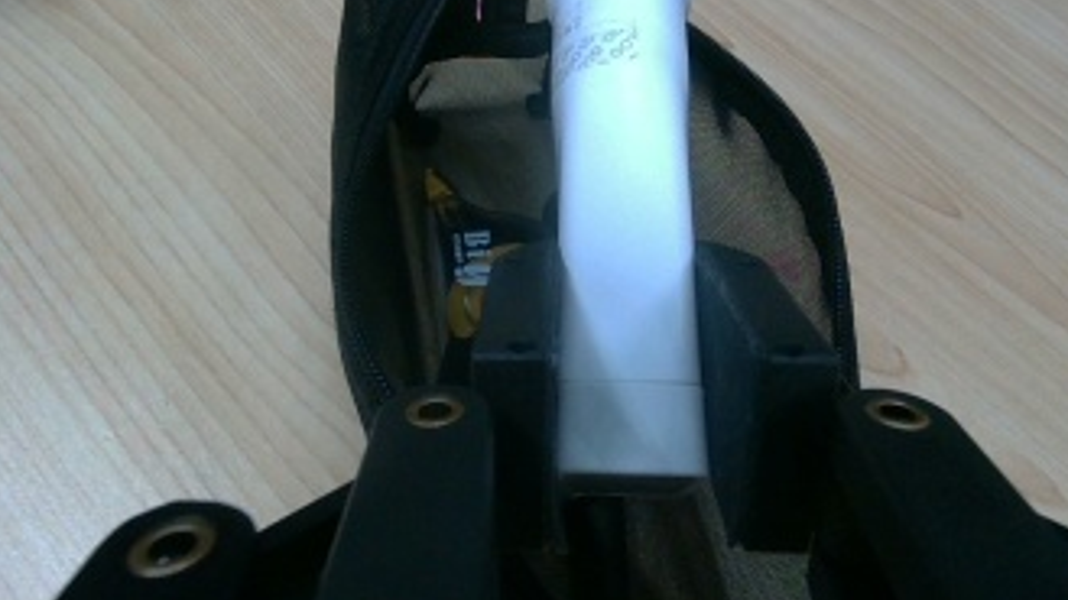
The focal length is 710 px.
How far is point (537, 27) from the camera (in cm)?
20.2
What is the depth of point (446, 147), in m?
0.221
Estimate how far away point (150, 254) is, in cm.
19.2
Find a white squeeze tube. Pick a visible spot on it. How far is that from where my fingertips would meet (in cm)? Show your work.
Where the fingertips would meet: pixel (609, 312), depth ≈ 11.2 cm
White squeeze tube: pixel (628, 449), depth ≈ 9.0 cm
Ahead = object depth - fingertip depth = 9.0 - 11.2 = -2.2 cm
Right of the fingertips ≈ 0.1 cm
Down from the fingertips ≈ 1.6 cm
Total distance = √(ahead² + right² + down²) = √((-2.2)² + 0.1² + 1.6²) = 2.7 cm
